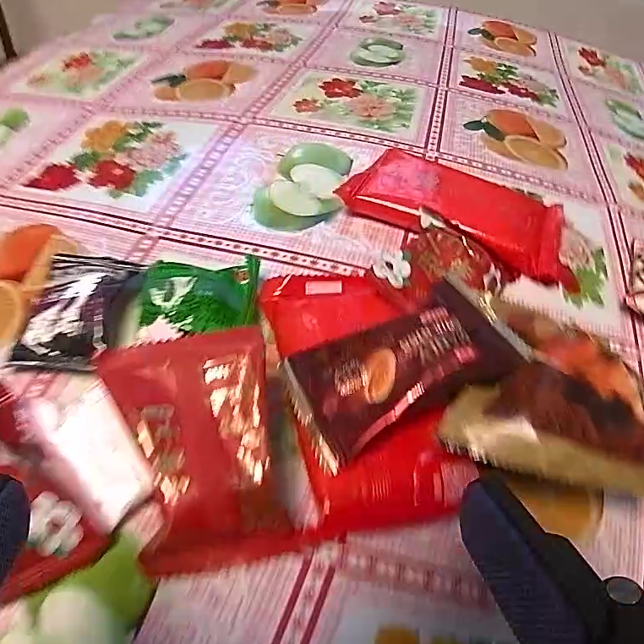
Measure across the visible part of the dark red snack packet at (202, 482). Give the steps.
Physical span ~ 7.5 cm
Edges: (177, 340), (217, 560)
Apparent span = sqrt((217 - 177)**2 + (560 - 340)**2) = 224 px
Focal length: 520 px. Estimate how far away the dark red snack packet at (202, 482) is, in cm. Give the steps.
Depth = focal length * physical span / apparent span = 520 * 7.5 / 224 = 17.4 cm
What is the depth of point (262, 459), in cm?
16.0
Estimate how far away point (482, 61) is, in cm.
40.7
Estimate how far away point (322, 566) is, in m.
0.147
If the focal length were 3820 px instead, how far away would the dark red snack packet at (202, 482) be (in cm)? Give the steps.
Depth = focal length * physical span / apparent span = 3820 * 7.5 / 224 = 127.9 cm
